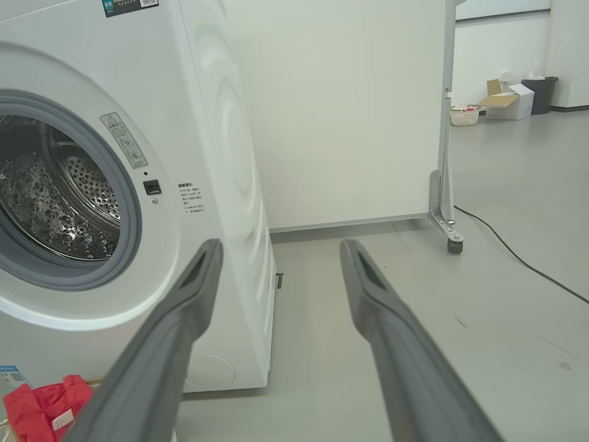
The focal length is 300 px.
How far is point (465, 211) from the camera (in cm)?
115.6
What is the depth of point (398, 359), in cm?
6.7
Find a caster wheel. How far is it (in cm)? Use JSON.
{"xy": [454, 246], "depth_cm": 90.7}
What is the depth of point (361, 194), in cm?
102.7
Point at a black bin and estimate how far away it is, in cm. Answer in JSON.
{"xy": [543, 85], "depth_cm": 256.3}
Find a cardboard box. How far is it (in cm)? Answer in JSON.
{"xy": [508, 105], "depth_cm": 259.5}
